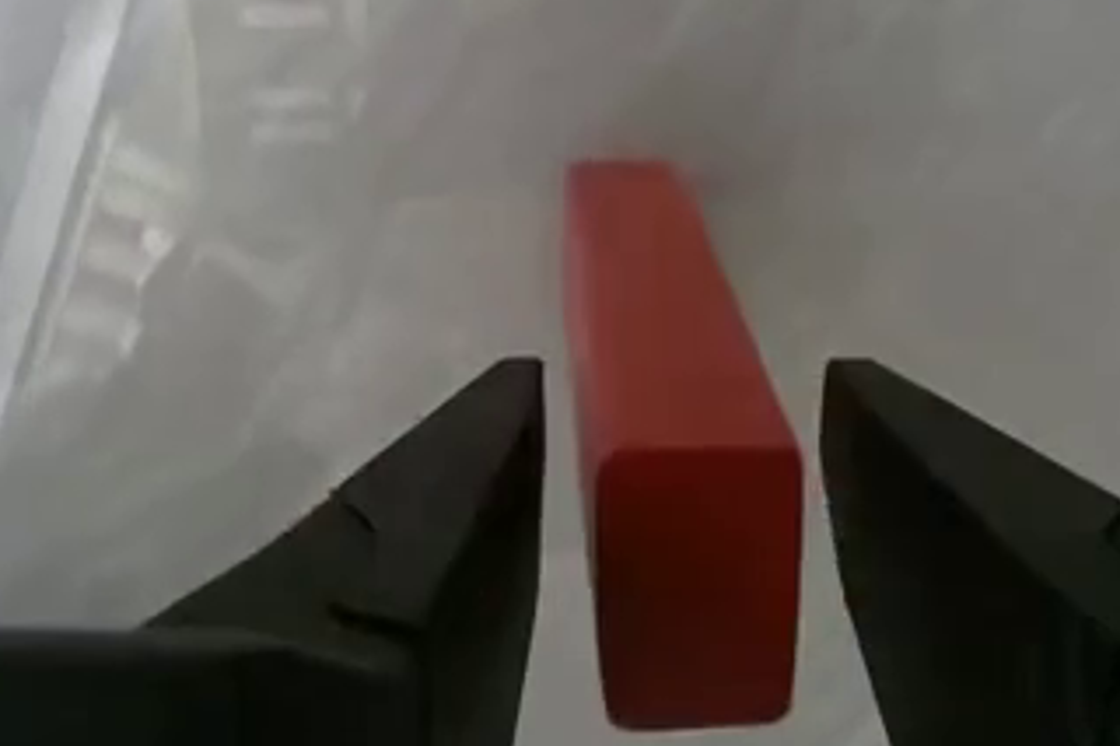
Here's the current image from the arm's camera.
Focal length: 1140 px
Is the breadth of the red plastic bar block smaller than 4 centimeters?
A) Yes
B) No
A
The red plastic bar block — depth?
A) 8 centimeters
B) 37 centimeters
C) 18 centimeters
A
